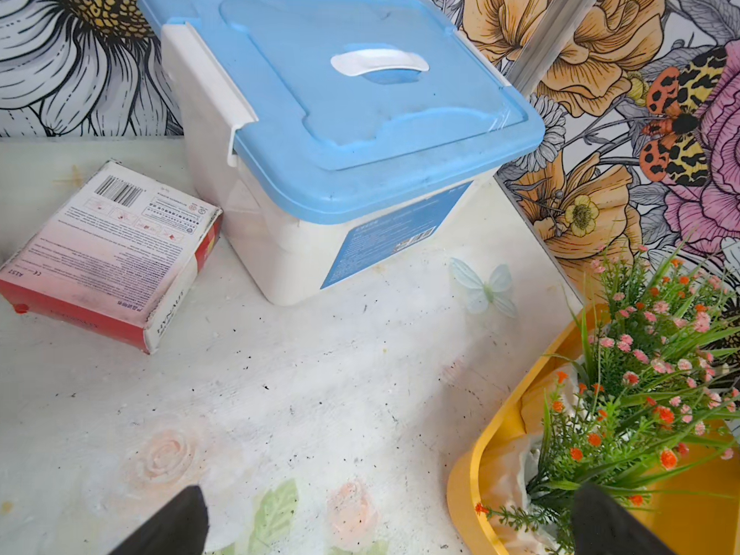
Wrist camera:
Would it be false to say the potted gypsophila at x=636, y=403 is to the left of the blue lid at x=386, y=110 from the camera's view?
yes

An instruction says 'move ___ from the potted gypsophila at x=636, y=403 to reach the blue lid at x=386, y=110' in the camera's view. Which word would make it wrong, right or left?
right

Assuming x increases rightward, does the small red-and-white carton at x=105, y=270 have a smaller x-coordinate than the image's centre pixel?
yes

If you stood in front of the camera, facing it, which way, left or right, would you turn your head to look straight at the small red-and-white carton at x=105, y=270?
right

